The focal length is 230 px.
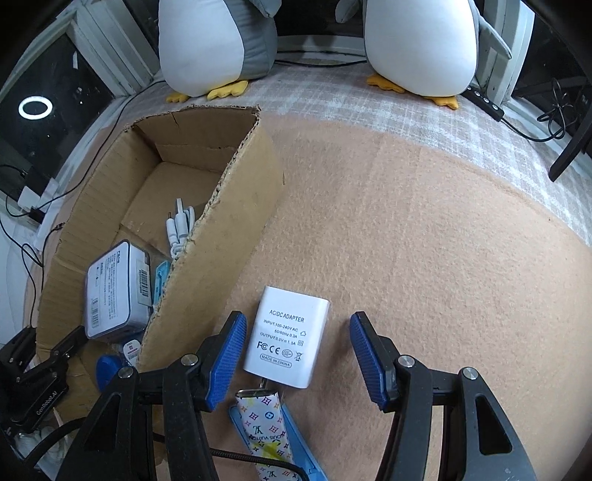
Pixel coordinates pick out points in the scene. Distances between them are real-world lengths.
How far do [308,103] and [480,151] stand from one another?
7.01 inches

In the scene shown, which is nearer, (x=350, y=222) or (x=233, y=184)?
(x=233, y=184)

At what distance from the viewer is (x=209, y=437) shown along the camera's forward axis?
0.11m

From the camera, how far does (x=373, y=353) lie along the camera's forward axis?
8.0 cm

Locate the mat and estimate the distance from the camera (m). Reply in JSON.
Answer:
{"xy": [426, 259], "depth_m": 0.127}

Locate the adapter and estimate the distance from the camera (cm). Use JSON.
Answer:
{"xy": [287, 337], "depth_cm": 10.6}

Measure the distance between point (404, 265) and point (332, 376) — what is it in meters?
0.08

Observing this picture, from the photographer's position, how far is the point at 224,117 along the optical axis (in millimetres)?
115

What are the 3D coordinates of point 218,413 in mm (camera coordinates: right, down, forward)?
(-51, 103, 118)

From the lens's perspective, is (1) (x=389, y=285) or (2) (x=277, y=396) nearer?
(2) (x=277, y=396)

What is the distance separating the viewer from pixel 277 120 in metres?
0.19

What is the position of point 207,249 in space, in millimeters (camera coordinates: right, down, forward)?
(-38, -3, 93)

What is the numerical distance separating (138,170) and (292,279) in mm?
194

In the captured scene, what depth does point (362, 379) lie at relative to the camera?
0.369 ft

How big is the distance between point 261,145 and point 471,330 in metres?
0.16

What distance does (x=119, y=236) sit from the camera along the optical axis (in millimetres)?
178

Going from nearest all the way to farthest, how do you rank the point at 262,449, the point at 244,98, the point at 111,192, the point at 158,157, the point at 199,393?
the point at 199,393 < the point at 262,449 < the point at 111,192 < the point at 158,157 < the point at 244,98

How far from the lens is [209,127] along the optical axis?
0.13 meters

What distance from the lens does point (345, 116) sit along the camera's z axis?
180mm
